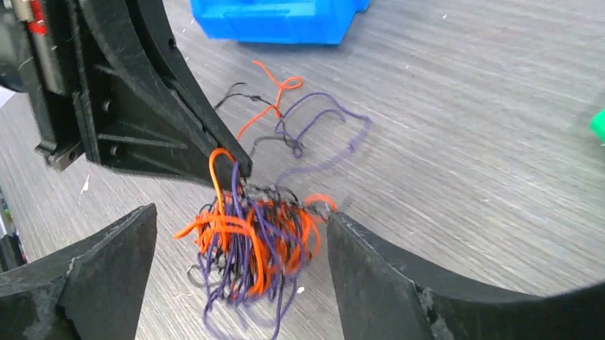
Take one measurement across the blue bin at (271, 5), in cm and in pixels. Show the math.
Physical span ≈ 16.9 cm
Opposite edges: (191, 5), (367, 5)
Span in the image = 367 - 191 = 176 px
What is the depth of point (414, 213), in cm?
24.9
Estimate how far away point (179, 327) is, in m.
0.286
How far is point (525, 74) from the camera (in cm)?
25.9
